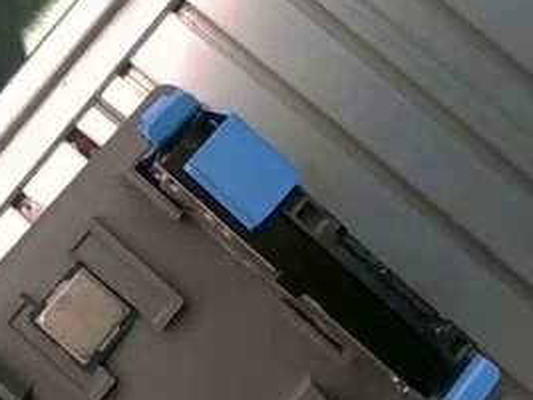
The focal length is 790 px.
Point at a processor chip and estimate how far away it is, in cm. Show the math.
Location: (84, 317)
Edges: (54, 291), (110, 341)
Apparent size = sqrt((110 - 54)^2 + (341 - 291)^2) = 75 px
Real size: about 3.4 cm
Depth = focal length * real size / apparent size = 790 * 3.4 / 75 = 35.8 cm
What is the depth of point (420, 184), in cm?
37.7
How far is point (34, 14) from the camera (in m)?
1.22
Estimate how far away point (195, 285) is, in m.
0.36
